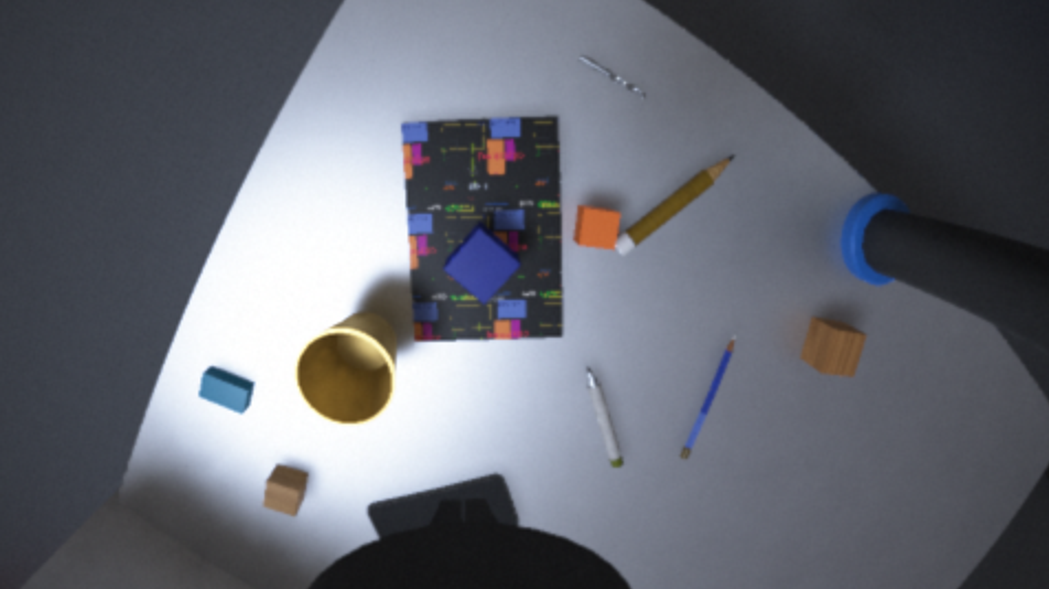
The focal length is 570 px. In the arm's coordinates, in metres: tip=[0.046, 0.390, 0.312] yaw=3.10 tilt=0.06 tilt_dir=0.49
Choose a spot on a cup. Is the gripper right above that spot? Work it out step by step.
Cup: pixel (349, 371)
Where the gripper would land: (475, 287)
Gap right in the picture: about -0.116 m
Gap up in the picture: about -0.085 m
Picture right, in the arm's axes = (cos(yaw), sin(yaw)) = (cos(3.10), sin(3.10)) = (-0.999, 0.042)
Picture up, in the arm's axes = (-sin(yaw), cos(yaw)) = (-0.042, -0.999)
Move = gap right * picture right + gap up * picture up = -0.116 * (-0.999, 0.042) + (-0.085) * (-0.042, -0.999) = (0.119, 0.080) m
Target = tip + move = (0.046, 0.390) + (0.119, 0.080) = (0.165, 0.470) m
Distance to move = sqrt(0.119^2 + 0.080^2) = 0.143 m
Lined up (within 0.02 m)? 0.143 >= 0.02, so no
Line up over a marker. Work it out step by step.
Marker: pixel (671, 206)
Where the gripper would land: (475, 287)
Gap right in the picture: about 0.167 m
Gap up in the picture: about 0.057 m
Picture right, in the arm's axes = (cos(yaw), sin(yaw)) = (cos(3.10), sin(3.10)) = (-0.999, 0.042)
Picture up, in the arm's axes = (-sin(yaw), cos(yaw)) = (-0.042, -0.999)
Move = gap right * picture right + gap up * picture up = 0.167 * (-0.999, 0.042) + 0.057 * (-0.042, -0.999) = (-0.169, -0.050) m
Target = tip + move = (0.046, 0.390) + (-0.169, -0.050) = (-0.123, 0.340) m
Distance to move = sqrt((-0.169)^2 + (-0.050)^2) = 0.176 m
Lined up before the move (within 0.02 m)? 0.176 >= 0.02, so no
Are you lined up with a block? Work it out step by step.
Block: pixel (481, 263)
Where the gripper would land: (475, 287)
Gap right in the picture: about 0.005 m
Gap up in the picture: about 0.019 m
Picture right, in the arm's axes = (cos(yaw), sin(yaw)) = (cos(3.10), sin(3.10)) = (-0.999, 0.042)
Picture up, in the arm's axes = (-sin(yaw), cos(yaw)) = (-0.042, -0.999)
Move = gap right * picture right + gap up * picture up = 0.005 * (-0.999, 0.042) + 0.019 * (-0.042, -0.999) = (-0.006, -0.019) m
Target = tip + move = (0.046, 0.390) + (-0.006, -0.019) = (0.040, 0.371) m
Distance to move = sqrt((-0.006)^2 + (-0.019)^2) = 0.01992 m
Lined up (within 0.02 m)? 0.01992 < 0.02, so yes
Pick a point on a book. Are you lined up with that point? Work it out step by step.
Book: pixel (494, 195)
Where the gripper would land: (475, 287)
Gap right in the picture: about 0.017 m
Gap up in the picture: about 0.068 m
Picture right, in the arm's axes = (cos(yaw), sin(yaw)) = (cos(3.10), sin(3.10)) = (-0.999, 0.042)
Picture up, in the arm's axes = (-sin(yaw), cos(yaw)) = (-0.042, -0.999)
Move = gap right * picture right + gap up * picture up = 0.017 * (-0.999, 0.042) + 0.068 * (-0.042, -0.999) = (-0.020, -0.067) m
Target = tip + move = (0.046, 0.390) + (-0.020, -0.067) = (0.026, 0.323) m
Distance to move = sqrt((-0.020)^2 + (-0.067)^2) = 0.070 m
Lined up (within 0.02 m)? 0.070 >= 0.02, so no
